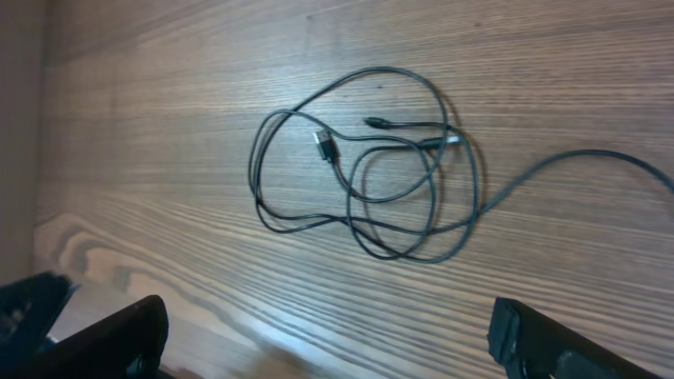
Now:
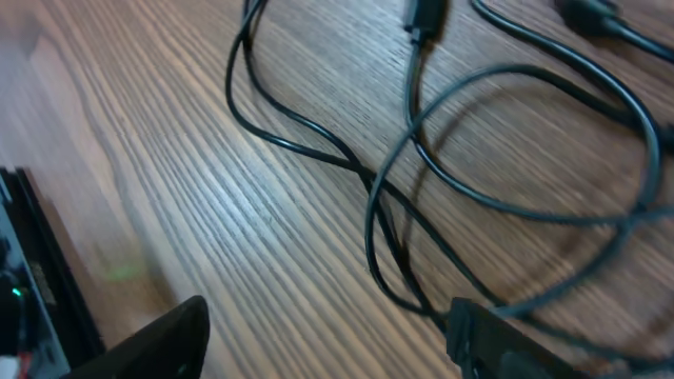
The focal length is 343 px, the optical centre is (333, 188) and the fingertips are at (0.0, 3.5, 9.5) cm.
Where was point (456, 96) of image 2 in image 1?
[357, 170]
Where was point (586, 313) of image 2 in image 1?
[449, 214]
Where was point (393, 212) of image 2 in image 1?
[363, 227]
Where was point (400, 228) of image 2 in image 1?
[371, 232]
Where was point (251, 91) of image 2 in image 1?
[274, 221]
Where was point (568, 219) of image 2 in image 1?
[416, 187]
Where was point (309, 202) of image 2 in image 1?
[330, 251]
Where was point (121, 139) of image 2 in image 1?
[215, 293]
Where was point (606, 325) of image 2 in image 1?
[457, 214]
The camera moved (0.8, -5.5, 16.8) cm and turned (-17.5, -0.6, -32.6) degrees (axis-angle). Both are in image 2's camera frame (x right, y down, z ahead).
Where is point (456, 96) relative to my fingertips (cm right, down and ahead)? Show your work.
In image 1: (357, 170)
Lens distortion: small
With the camera's turn undone = (357, 170) rotated by (17.5, 0.6, 32.6) degrees = (398, 84)
Shift in x = 398 - 456 = -58 px
Pixels from centre = 398 - 333 = 65 px
Depth = (focal length * move right - pixels from centre * move ahead) / shift = (343 * 0.8 - 65 * 16.8) / (-58) = (274.4 - 1092) / (-58) = -817.6 / (-58) = 14.1 cm
Right of the camera = (x - centre x) * depth / focal length = (456 - 333) * 14.1 / 343 = 5.1 cm
Down from the camera = (y - centre y) * depth / focal length = (96 - 188) * 14.1 / 343 = -3.8 cm
From the fingertips = (right, down, depth) - fingertips = (5.1, -3.8, 14.1) - (0.0, 3.5, 9.5) = (5.1, -7.3, 4.6) cm
Between the fingers? no
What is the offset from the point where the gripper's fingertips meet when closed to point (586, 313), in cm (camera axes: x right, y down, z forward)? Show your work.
In image 1: (449, 214)
Lens distortion: small
With the camera's turn undone = (449, 214) rotated by (17.5, 0.6, 32.6) degrees = (449, 174)
Shift in y = 174 - 313 = -139 px
Pixels from centre = 174 - 188 = -14 px
Depth = (focal length * move down - pixels from centre * move ahead) / shift = (343 * (-5.5) - (-14) * 16.8) / (-139) = (-1886.5 - (-235.2)) / (-139) = -1651.3 / (-139) = 11.9 cm
Right of the camera = (x - centre x) * depth / focal length = (586 - 333) * 11.9 / 343 = 8.8 cm
Down from the camera = (y - centre y) * depth / focal length = (313 - 188) * 11.9 / 343 = 4.3 cm
From the fingertips = (right, down, depth) - fingertips = (8.8, 4.3, 11.9) - (0.0, 3.5, 9.5) = (8.8, 0.8, 2.4) cm
Between the fingers? no
